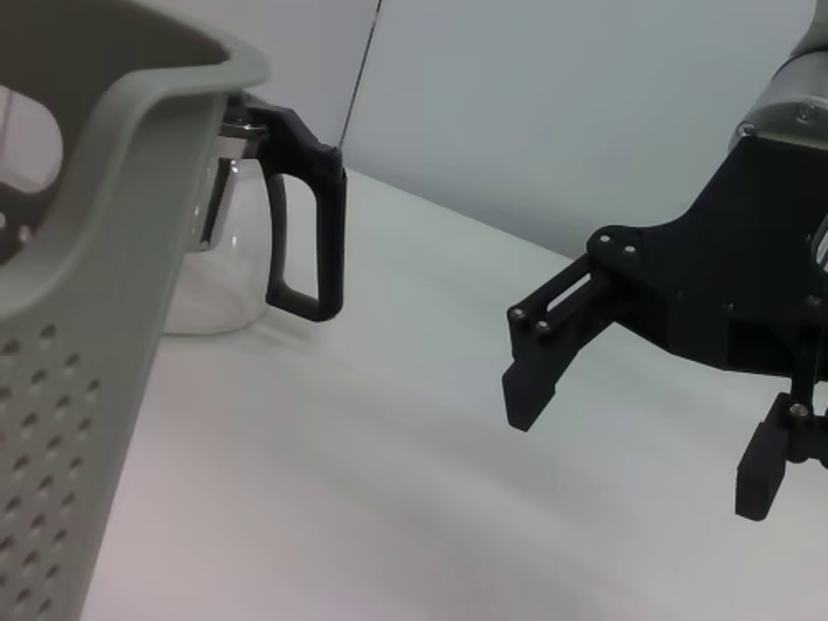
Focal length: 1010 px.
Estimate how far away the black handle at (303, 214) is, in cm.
52.9
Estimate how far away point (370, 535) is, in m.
0.404
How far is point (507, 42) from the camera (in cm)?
86.2
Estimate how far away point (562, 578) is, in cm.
42.0
